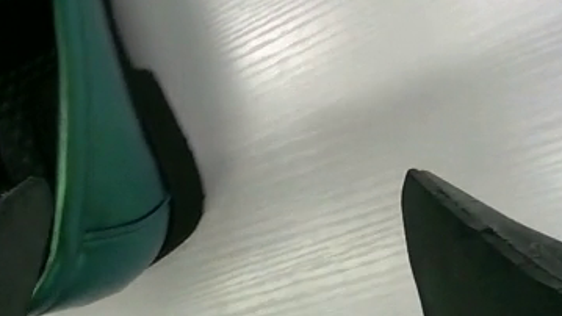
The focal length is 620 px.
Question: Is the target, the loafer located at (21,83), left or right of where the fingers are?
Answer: left

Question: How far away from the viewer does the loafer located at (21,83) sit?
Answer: approximately 26.8 centimetres

